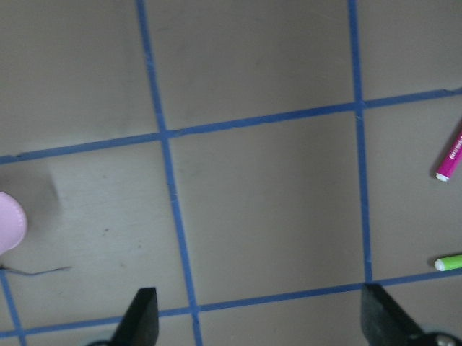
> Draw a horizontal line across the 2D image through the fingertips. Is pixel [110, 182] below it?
No
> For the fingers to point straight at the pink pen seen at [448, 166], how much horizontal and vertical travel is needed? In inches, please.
Right: 10.1 inches, up: 1.5 inches
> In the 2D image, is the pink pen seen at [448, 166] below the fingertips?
No
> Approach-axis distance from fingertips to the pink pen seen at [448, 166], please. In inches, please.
Approx. 10.3 inches
